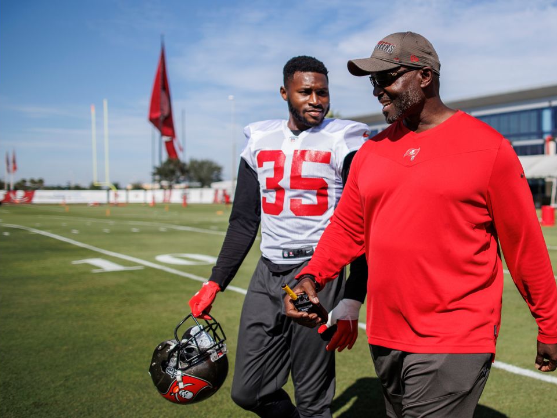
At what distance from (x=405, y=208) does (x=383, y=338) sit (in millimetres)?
551

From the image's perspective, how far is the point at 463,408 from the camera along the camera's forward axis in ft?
6.84

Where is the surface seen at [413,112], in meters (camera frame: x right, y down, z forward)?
(0.57, -0.41, 2.31)

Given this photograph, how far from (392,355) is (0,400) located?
340 centimetres

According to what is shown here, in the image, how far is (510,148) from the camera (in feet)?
6.82

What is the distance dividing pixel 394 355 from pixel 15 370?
13.0ft

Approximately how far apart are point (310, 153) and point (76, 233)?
17156mm

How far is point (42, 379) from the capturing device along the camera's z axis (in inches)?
187

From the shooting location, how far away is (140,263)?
11.5 meters

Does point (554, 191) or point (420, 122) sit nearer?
point (420, 122)

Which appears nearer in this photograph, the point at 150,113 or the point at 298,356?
the point at 298,356

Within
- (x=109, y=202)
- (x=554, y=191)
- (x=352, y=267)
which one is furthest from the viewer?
(x=109, y=202)

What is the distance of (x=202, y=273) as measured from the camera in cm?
1013

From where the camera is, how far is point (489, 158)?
2.08m

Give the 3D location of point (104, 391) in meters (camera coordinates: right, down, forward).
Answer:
(-1.37, 1.44, 4.43)

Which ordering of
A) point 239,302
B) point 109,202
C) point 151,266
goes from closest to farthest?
point 239,302 < point 151,266 < point 109,202

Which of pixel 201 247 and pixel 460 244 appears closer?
pixel 460 244

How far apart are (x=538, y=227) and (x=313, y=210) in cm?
129

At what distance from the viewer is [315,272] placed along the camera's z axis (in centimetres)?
254

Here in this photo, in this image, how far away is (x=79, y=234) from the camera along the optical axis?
60.3 feet

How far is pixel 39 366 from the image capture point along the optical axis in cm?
509

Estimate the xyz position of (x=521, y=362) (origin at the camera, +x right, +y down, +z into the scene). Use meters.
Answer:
(2.21, 1.39, 4.88)

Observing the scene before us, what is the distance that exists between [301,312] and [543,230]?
18314mm
